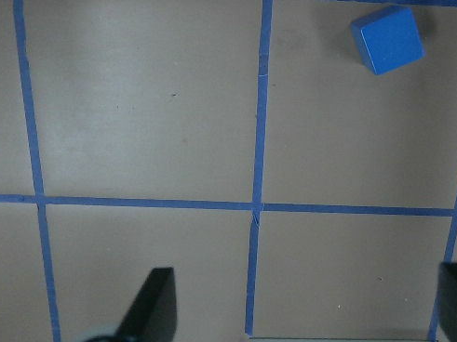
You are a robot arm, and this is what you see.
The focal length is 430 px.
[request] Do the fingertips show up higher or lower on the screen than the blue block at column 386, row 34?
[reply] lower
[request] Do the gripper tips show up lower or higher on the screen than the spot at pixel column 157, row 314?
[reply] higher
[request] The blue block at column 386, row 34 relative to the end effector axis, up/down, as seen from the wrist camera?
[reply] up by 10.8 cm
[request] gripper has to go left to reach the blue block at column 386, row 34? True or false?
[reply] false
